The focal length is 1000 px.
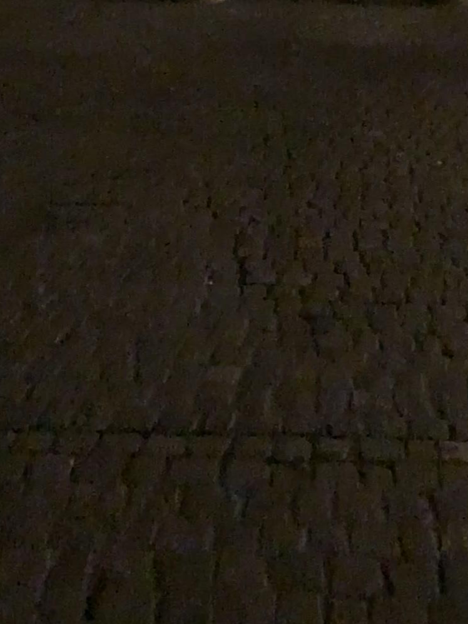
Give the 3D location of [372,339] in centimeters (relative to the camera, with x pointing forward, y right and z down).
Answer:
(273, 38, 7)

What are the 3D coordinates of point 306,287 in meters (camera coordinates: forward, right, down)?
(3.03, 0.22, -0.07)

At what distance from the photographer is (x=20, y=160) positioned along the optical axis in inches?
165

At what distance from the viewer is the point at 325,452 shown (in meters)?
2.23

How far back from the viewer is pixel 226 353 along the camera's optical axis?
2652 millimetres

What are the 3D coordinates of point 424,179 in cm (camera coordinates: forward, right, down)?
(400, 77, -54)

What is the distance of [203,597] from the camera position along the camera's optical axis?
5.95 feet

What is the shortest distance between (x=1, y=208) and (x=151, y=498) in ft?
6.20

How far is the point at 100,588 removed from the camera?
6.04ft

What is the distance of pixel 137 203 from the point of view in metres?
3.72

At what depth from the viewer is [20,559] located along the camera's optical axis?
1906mm

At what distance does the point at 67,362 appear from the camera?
2.60 metres

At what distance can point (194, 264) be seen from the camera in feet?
10.5
